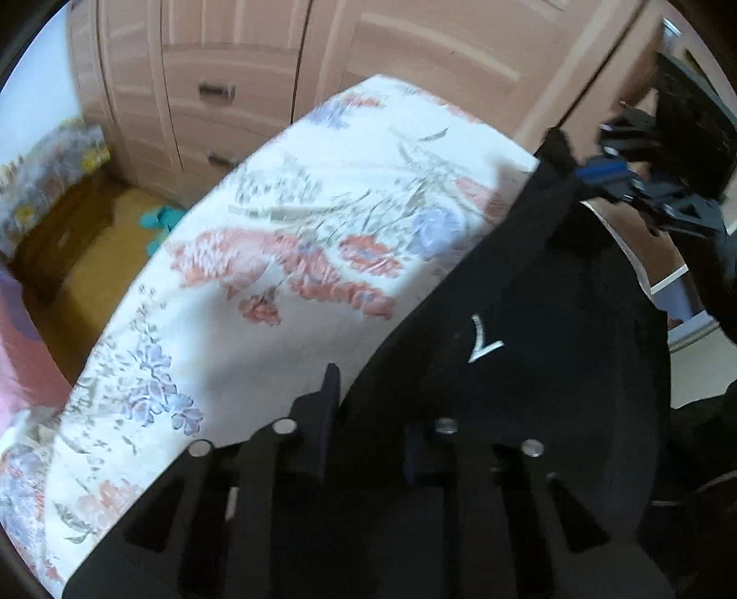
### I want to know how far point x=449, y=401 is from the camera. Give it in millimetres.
approximately 139 mm

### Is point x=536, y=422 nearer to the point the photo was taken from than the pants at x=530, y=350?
yes

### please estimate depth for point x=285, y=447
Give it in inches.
approximately 3 in

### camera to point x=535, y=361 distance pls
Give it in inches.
approximately 6 in

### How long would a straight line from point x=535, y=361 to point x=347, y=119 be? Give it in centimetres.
approximately 26 cm

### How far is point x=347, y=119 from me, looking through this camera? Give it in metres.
approximately 0.23 m

